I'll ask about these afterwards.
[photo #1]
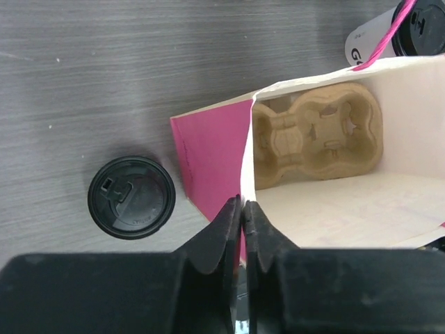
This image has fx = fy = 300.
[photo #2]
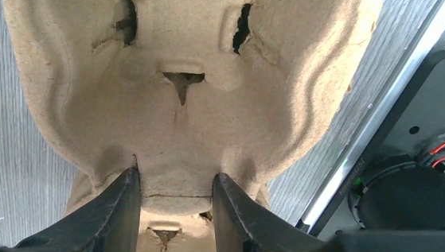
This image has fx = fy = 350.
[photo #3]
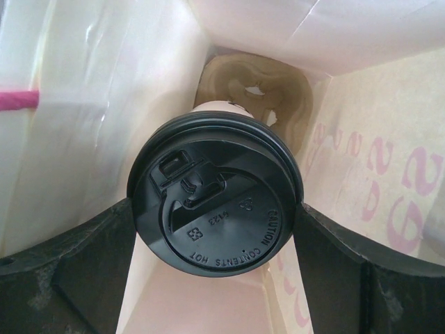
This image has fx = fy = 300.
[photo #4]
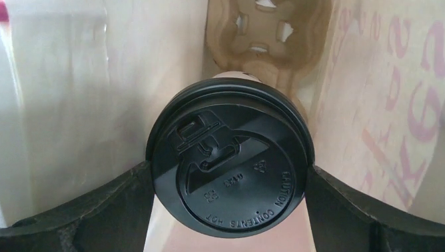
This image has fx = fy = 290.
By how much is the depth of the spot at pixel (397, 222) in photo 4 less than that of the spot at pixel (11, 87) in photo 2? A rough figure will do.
13 centimeters
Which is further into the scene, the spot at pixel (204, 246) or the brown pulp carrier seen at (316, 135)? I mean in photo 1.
the brown pulp carrier seen at (316, 135)
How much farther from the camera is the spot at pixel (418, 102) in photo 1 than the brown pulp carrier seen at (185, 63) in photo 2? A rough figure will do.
12 centimeters
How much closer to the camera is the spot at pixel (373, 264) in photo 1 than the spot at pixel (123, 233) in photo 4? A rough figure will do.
7 centimeters
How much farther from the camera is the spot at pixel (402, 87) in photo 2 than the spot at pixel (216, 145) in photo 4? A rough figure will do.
9 centimeters
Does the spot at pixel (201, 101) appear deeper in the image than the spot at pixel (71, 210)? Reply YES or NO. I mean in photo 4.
YES
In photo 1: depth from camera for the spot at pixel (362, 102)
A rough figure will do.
roughly 32 centimeters
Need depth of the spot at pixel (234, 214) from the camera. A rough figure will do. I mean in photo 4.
roughly 15 centimeters
